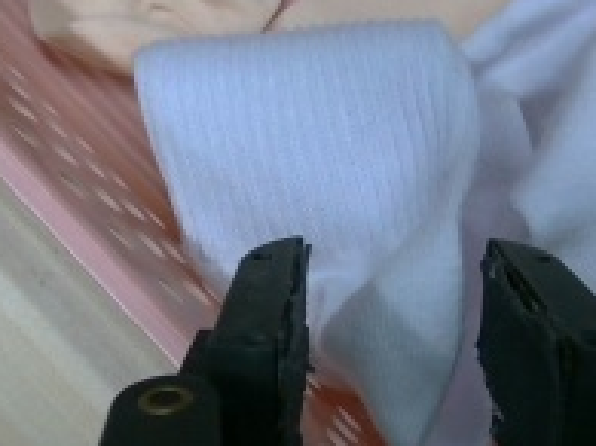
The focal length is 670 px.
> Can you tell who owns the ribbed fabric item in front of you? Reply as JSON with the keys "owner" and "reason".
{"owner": null, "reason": "I can't tell who owns it from the photo."}
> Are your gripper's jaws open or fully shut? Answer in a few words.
Open
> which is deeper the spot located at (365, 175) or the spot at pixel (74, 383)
The spot at pixel (74, 383).
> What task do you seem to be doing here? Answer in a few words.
Handling laundry at a basket
